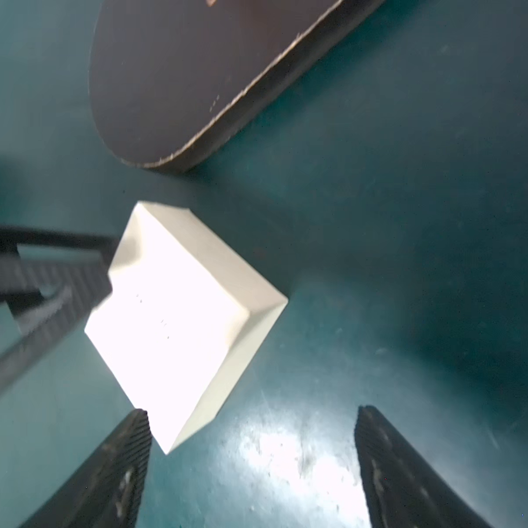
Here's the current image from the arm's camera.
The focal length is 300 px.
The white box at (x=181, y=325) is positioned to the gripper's left.
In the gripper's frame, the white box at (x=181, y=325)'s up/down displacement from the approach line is 0.4 cm up.
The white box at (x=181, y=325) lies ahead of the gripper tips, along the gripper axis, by 4.3 cm.
